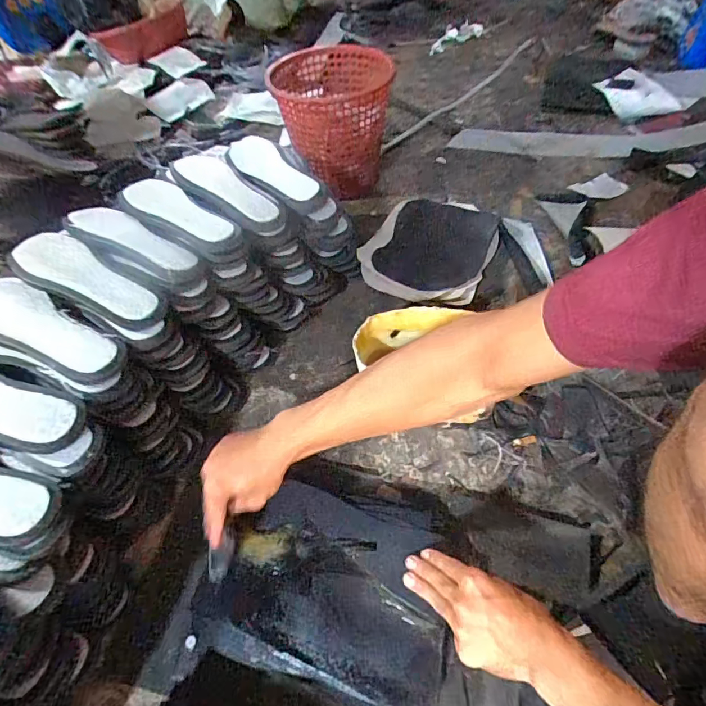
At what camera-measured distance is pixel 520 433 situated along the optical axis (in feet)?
2.043

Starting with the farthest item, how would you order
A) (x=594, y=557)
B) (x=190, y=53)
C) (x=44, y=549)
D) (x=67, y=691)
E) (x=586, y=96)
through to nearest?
(x=190, y=53), (x=586, y=96), (x=594, y=557), (x=67, y=691), (x=44, y=549)

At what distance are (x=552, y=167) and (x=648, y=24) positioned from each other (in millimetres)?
747

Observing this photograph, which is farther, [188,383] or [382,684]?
[188,383]

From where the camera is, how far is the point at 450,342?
0.378 metres

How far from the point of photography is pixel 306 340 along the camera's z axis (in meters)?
0.752

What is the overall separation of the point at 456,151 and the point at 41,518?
1.095m

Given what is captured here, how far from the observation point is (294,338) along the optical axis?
740mm

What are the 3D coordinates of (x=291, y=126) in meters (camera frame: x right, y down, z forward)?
(-0.127, -0.466, 0.897)

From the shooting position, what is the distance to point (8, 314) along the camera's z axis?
49.5cm

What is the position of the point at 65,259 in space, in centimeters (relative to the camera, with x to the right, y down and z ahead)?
(-36.1, -11.7, 54.7)

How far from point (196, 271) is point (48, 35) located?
1719mm

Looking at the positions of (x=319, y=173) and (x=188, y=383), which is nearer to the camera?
(x=188, y=383)

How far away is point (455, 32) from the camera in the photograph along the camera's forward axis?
4.675ft

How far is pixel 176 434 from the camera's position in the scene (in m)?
0.598

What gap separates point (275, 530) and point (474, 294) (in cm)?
50.7

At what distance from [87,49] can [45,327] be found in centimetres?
158.9

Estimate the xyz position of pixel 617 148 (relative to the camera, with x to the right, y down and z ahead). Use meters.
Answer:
(0.626, -0.483, 1.031)

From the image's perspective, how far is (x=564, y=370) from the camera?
12.23 inches

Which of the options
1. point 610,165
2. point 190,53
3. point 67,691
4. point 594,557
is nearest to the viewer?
point 67,691

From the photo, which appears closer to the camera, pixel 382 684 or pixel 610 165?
pixel 382 684

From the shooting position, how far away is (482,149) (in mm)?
1078

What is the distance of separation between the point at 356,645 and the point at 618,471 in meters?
0.396
